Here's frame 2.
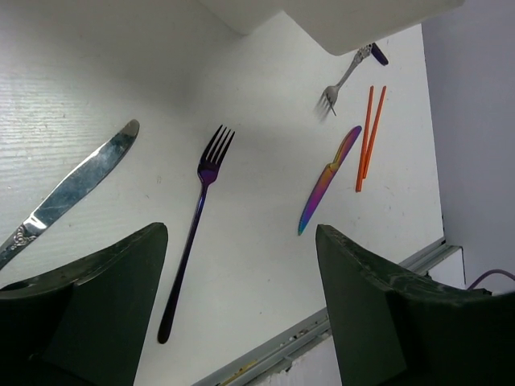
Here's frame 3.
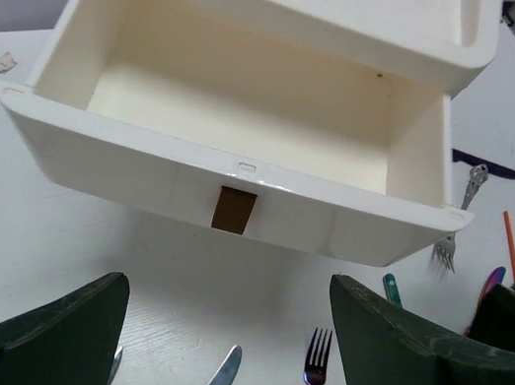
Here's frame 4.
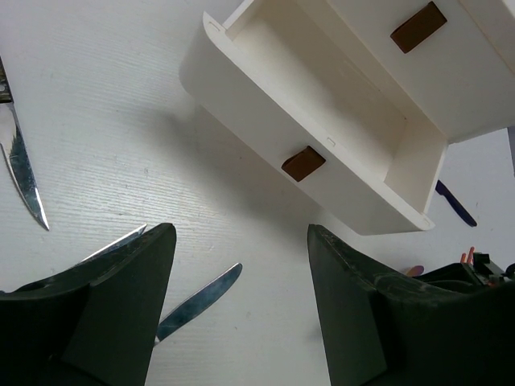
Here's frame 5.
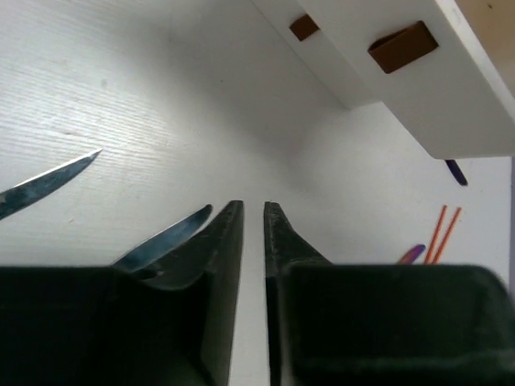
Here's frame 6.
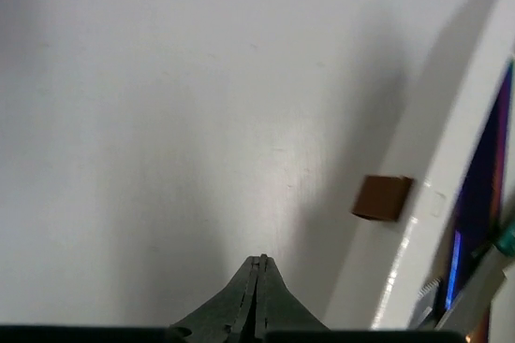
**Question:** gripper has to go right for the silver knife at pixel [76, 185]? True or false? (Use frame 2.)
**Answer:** False

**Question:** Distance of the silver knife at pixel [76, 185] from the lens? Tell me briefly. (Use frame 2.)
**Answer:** The silver knife at pixel [76, 185] sits 24.7cm from the camera.

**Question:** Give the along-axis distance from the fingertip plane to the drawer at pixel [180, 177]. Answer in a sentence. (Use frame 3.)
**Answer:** Ignoring sideways offset, the drawer at pixel [180, 177] is ahead of the fingertips along the approach axis by 8.1cm.

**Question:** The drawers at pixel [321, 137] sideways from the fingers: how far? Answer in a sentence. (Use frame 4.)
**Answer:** Lining my fingers up with the drawers at pixel [321, 137] takes a sideways move of 6.1cm right.

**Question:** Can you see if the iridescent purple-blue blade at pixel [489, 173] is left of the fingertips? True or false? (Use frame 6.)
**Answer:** False

